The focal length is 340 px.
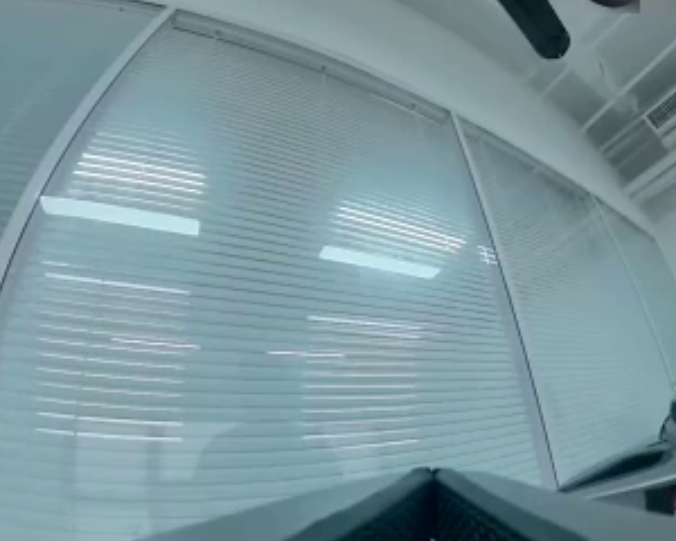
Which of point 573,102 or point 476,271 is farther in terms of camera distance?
point 573,102

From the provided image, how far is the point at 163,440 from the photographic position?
0.46 metres

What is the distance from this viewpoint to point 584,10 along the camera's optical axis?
153.0 cm

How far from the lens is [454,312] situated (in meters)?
0.77

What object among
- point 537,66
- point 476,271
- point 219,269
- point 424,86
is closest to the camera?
point 219,269

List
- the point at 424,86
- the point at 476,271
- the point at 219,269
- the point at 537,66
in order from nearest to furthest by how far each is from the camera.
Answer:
the point at 219,269, the point at 476,271, the point at 424,86, the point at 537,66

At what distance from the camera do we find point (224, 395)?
1.709ft

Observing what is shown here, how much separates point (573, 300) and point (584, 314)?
0.229 ft

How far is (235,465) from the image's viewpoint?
1.551ft

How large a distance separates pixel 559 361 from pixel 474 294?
1.140 ft

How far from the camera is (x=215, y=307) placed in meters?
0.59

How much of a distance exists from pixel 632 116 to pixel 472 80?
1.73 metres

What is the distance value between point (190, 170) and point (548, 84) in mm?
2546

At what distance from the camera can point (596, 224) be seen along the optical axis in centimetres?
143.6

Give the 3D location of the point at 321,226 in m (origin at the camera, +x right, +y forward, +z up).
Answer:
(-0.038, 0.758, 0.096)

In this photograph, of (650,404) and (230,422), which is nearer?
(230,422)

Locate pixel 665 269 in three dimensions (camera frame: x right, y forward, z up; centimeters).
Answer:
(236.1, 175.4, 5.6)

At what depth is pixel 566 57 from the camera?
1.79m

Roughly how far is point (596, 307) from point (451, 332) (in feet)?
2.53

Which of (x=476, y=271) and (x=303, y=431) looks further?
(x=476, y=271)

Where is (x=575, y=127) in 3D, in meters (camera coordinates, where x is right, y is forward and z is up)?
(1.800, 2.155, 1.191)

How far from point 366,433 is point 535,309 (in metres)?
0.65

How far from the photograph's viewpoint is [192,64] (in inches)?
34.48
